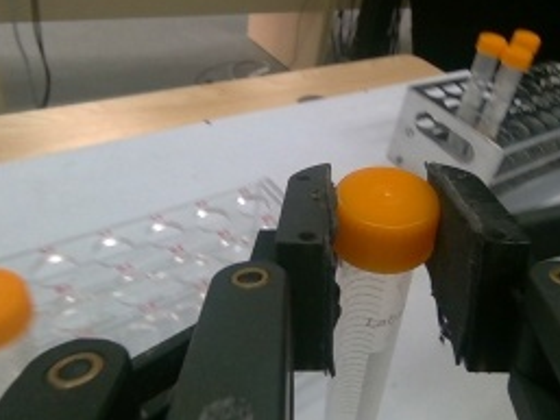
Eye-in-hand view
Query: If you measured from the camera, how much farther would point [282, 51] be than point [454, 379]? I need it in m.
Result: about 1.88 m
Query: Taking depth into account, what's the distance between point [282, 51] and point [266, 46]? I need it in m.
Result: about 0.15 m
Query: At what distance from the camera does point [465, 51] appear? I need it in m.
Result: about 1.31 m
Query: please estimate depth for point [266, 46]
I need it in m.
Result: about 2.26 m
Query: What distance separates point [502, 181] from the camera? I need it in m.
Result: about 0.37 m
